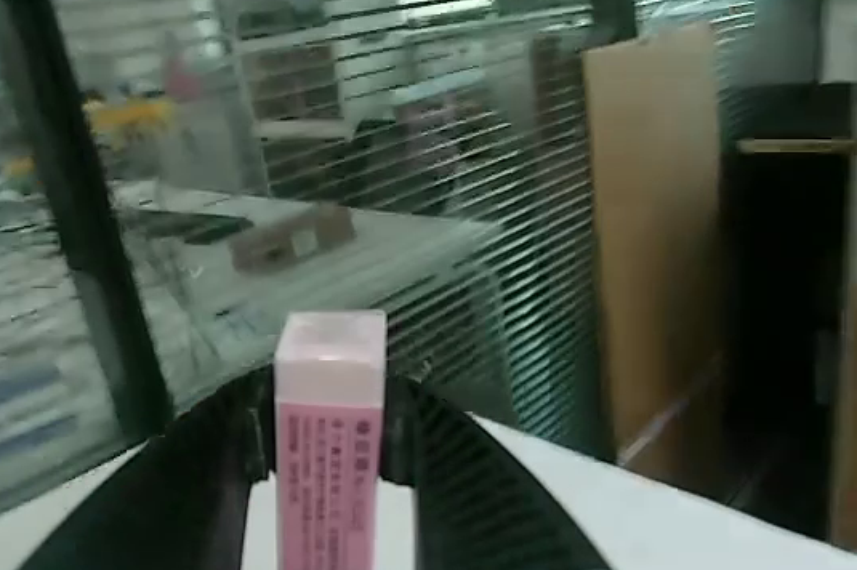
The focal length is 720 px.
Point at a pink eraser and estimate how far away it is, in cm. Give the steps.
Location: (332, 354)
Edge pixels: (277, 481), (375, 481)
Apparent size = 375 - 277 = 98 px
True size ~ 1.8 cm
Distance = focal length * true size / apparent size = 720 * 1.8 / 98 = 13.2 cm
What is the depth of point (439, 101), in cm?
95.3
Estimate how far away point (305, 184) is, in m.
0.838
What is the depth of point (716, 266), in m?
1.456
